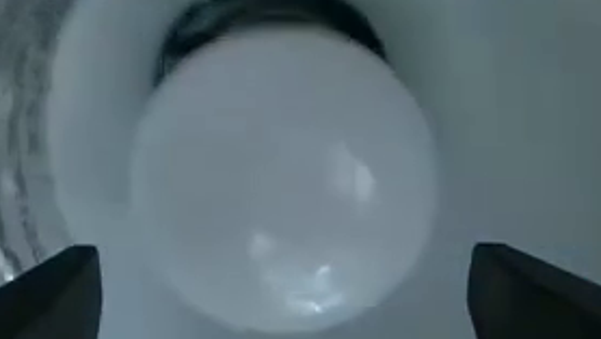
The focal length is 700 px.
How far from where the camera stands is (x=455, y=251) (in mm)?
163

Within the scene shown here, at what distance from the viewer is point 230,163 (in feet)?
0.517

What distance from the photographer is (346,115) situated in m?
0.157

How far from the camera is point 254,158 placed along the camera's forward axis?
15.7 cm

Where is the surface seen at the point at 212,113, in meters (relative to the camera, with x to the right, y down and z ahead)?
(-0.020, -0.013, 0.156)

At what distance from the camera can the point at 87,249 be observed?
0.101m

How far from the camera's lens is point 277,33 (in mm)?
154

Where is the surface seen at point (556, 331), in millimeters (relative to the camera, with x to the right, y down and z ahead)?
(30, 19, 86)

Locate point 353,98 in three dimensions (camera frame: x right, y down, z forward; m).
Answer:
(0.011, -0.016, 0.157)

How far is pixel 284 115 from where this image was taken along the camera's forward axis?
0.512 feet

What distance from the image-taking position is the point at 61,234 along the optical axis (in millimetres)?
153

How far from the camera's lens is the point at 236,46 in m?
0.154
